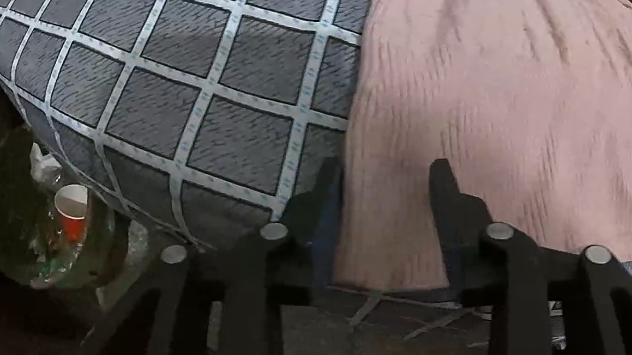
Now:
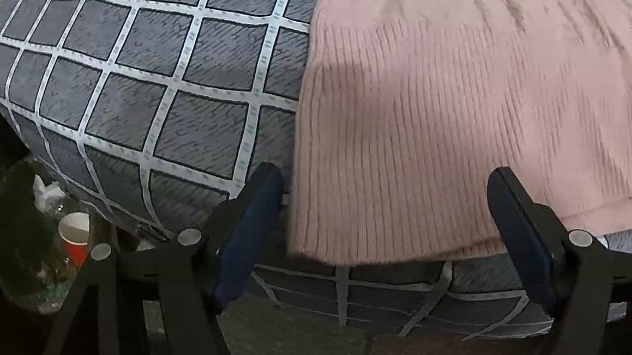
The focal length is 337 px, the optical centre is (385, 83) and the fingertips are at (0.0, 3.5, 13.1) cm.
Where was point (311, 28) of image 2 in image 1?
[363, 42]
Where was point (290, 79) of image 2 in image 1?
[339, 95]
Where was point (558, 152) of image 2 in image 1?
[584, 186]
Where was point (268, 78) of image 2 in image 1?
[315, 94]
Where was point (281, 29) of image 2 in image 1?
[330, 38]
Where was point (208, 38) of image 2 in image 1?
[247, 39]
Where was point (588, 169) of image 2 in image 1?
[608, 203]
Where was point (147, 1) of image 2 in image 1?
out of view
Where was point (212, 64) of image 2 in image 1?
[251, 69]
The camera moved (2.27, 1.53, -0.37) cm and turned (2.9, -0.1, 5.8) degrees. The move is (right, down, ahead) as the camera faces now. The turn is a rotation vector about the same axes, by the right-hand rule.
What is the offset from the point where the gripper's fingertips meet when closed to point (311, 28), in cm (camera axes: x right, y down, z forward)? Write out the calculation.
Same point in image 1: (363, 42)
Lens distortion: small
Corrected for the turn = (363, 42) rotated by (-2.9, 0.1, -5.8) degrees = (361, 62)
Parallax in x = 361 - 311 = 50 px
Pixels from centre = 361 - 385 = -24 px
Depth = (focal length * move right - pixels from centre * move ahead) / parallax = (337 * 2.27 - (-24) * (-0.37)) / 50 = (764.99 - 8.88) / 50 = 756.11 / 50 = 15.1 cm
Right of the camera = (x - centre x) * depth / focal length = (311 - 385) * 15.1 / 337 = -3.3 cm
Down from the camera = (y - centre y) * depth / focal length = (28 - 83) * 15.1 / 337 = -2.5 cm
Offset = (right, down, depth) - fingertips = (-3.3, -2.5, 15.1) - (0.0, 3.5, 13.1) = (-3.3, -6.0, 2.0) cm
Would closing now pinch that exact spot? no
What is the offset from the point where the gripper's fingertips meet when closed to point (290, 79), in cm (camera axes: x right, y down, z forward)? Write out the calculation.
Same point in image 1: (339, 95)
Lens distortion: small
Corrected for the turn = (339, 95) rotated by (-2.9, 0.1, -5.8) degrees = (342, 117)
Parallax in x = 342 - 290 = 52 px
Pixels from centre = 342 - 385 = -43 px
Depth = (focal length * move right - pixels from centre * move ahead) / parallax = (337 * 2.27 - (-43) * (-0.37)) / 52 = (764.99 - 15.91) / 52 = 749.08 / 52 = 14.4 cm
Right of the camera = (x - centre x) * depth / focal length = (290 - 385) * 14.4 / 337 = -4.1 cm
Down from the camera = (y - centre y) * depth / focal length = (79 - 83) * 14.4 / 337 = -0.2 cm
Offset = (right, down, depth) - fingertips = (-4.1, -0.2, 14.4) - (0.0, 3.5, 13.1) = (-4.1, -3.7, 1.3) cm
Would closing now pinch that exact spot? no
